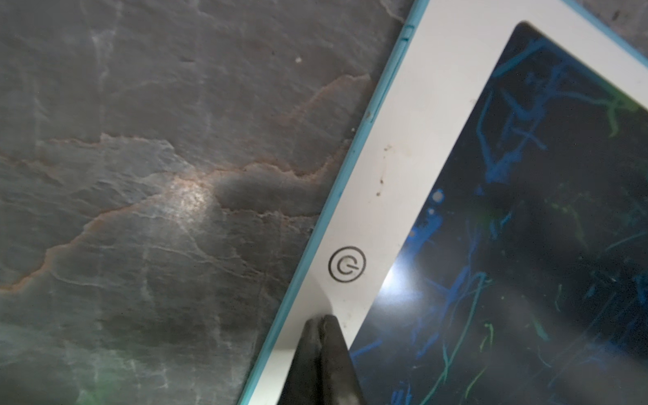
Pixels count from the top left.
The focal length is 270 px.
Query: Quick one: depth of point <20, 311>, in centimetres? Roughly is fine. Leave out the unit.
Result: 9
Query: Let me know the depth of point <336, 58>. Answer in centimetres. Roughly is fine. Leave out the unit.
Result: 8
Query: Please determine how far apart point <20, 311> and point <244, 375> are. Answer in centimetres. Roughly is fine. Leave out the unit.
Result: 7
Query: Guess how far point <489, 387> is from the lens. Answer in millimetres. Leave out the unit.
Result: 124
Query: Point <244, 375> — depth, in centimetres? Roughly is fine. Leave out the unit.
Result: 11
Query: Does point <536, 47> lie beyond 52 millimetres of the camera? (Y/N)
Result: Y
